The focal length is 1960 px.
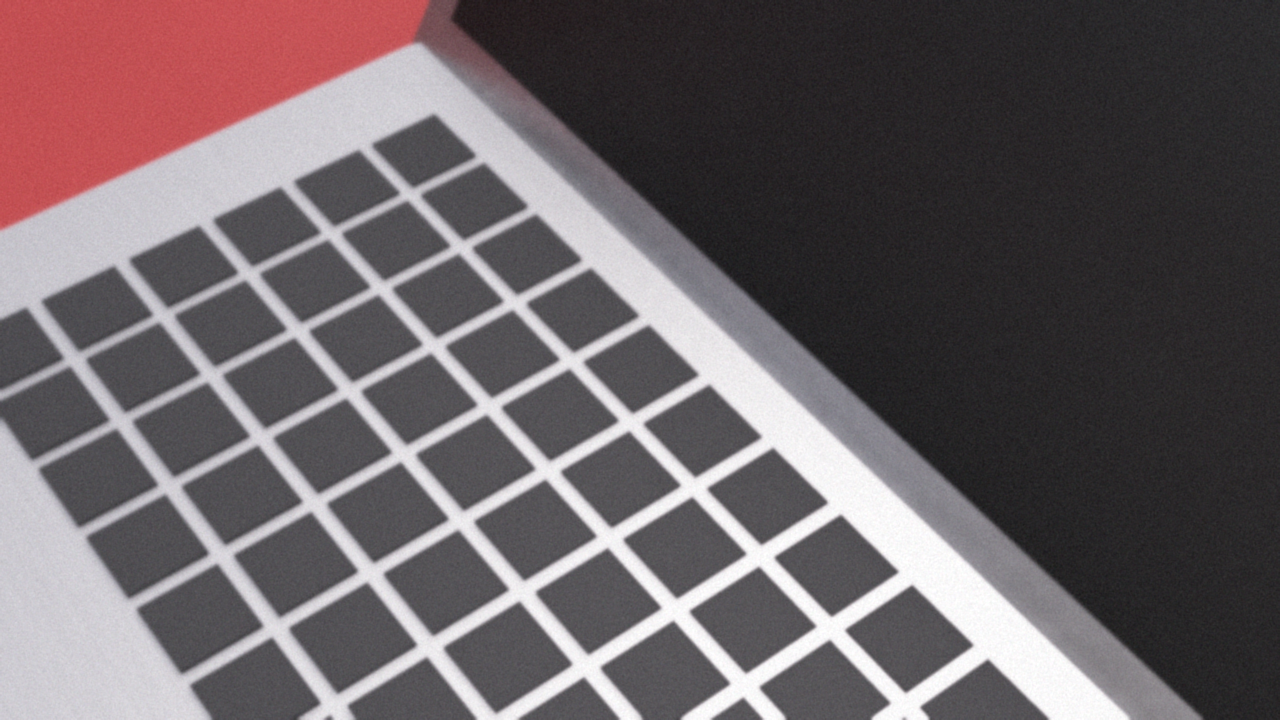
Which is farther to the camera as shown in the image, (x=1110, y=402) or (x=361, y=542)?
(x=361, y=542)

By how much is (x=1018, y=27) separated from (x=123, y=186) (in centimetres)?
18.8

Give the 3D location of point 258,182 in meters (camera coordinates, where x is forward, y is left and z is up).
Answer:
(0.408, 0.079, 0.037)

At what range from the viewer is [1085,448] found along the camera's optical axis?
0.328 metres

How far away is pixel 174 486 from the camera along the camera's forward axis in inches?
14.01

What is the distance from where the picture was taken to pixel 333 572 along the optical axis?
342mm

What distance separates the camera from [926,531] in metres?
0.351

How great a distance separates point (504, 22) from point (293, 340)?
8.8 centimetres

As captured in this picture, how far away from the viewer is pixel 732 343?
1.247 feet

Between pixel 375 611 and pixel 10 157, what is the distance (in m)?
0.158

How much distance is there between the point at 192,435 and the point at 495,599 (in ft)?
0.222

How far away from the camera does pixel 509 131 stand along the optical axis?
16.51 inches

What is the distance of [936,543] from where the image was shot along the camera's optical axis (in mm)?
349

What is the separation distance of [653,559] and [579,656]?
0.076ft

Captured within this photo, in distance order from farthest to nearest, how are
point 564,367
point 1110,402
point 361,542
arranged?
point 564,367
point 361,542
point 1110,402

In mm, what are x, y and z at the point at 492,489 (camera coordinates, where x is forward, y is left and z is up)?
(355, 27, -23)

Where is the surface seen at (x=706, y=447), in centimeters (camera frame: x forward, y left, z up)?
(36.2, -1.2, -1.6)

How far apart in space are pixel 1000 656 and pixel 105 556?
0.513 ft

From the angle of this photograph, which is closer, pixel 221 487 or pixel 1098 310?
pixel 1098 310

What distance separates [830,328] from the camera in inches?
14.30

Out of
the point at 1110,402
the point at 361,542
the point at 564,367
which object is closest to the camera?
the point at 1110,402

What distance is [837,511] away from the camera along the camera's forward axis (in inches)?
13.92

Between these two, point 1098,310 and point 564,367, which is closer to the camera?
point 1098,310
